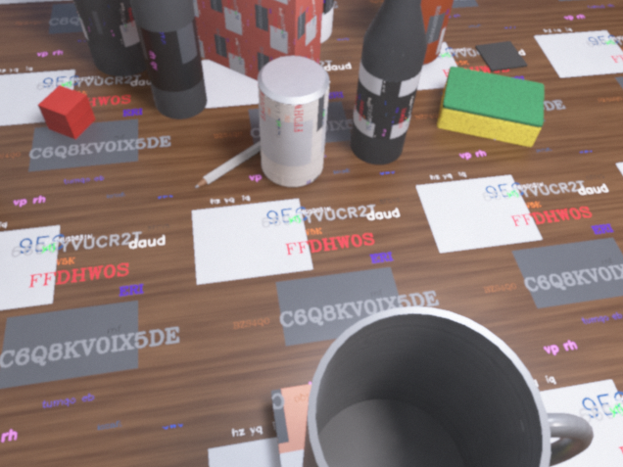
Which one is less deep in the scene, the mug at column 428, row 427 or the block at column 67, row 112?
Answer:
the mug
Which one is less deep in the scene, the pencil at column 229, row 164 or the bottle at column 392, row 59?
Answer:
the bottle
Which one is less deep in the scene, point column 329, row 33 or point column 86, row 344?
Answer:
point column 86, row 344
Which one is less deep in the scene, point column 64, row 54 or point column 307, row 317?
Answer:
point column 307, row 317
